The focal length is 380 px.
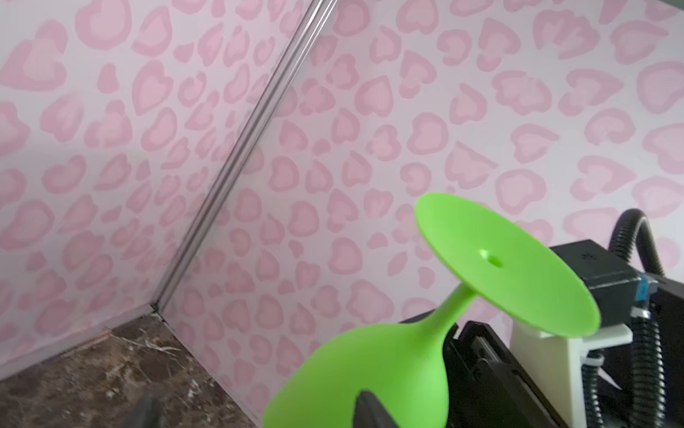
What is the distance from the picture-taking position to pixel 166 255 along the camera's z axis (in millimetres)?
770

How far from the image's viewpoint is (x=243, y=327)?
2.730ft

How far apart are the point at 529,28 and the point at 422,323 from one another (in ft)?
2.147

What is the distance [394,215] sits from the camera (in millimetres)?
759

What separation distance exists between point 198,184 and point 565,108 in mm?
649

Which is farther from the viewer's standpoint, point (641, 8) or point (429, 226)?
point (641, 8)

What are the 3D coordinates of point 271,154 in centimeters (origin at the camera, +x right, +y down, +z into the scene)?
(-15.7, -12.0, 79.1)

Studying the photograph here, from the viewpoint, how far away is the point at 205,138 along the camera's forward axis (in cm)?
66.1

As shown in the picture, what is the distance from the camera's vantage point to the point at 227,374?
2.773ft

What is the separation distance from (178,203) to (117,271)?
16.6cm

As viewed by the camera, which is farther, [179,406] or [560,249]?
[179,406]

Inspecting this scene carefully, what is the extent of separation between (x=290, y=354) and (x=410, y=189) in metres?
0.407

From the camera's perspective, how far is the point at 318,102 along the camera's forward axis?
764 millimetres

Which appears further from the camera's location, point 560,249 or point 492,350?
point 492,350

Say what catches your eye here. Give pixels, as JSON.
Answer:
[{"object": "green wine glass", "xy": [349, 402]}]

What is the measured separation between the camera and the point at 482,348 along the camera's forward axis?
0.273 meters

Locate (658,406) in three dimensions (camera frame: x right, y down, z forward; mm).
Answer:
(156, 91, 241)

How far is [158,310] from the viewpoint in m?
0.837
